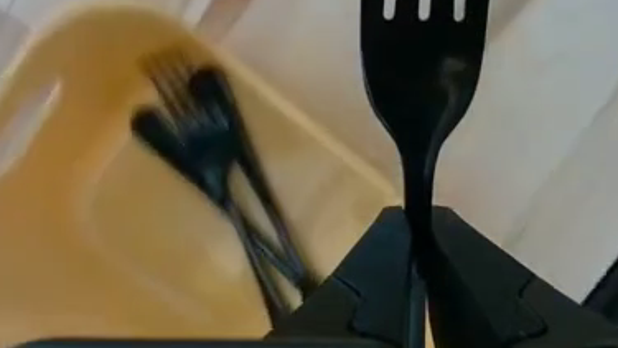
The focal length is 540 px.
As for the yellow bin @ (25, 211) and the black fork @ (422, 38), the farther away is the yellow bin.
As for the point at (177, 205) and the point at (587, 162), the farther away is the point at (177, 205).
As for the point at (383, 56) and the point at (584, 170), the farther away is the point at (584, 170).
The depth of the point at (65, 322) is 253 millimeters.
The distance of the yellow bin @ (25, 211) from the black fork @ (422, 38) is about 220 millimeters.
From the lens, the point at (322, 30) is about 242 millimeters away.
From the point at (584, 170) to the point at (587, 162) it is 4 millimeters.
